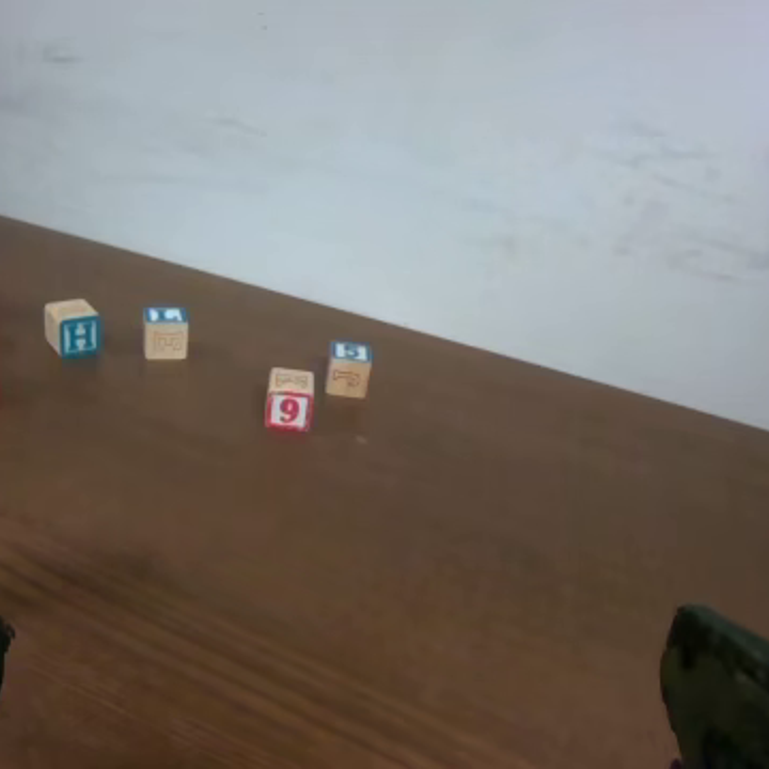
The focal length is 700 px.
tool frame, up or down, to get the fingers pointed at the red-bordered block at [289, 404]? Down.
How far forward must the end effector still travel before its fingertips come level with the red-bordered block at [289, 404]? About 0.338 meters.
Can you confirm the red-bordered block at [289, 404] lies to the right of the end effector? no
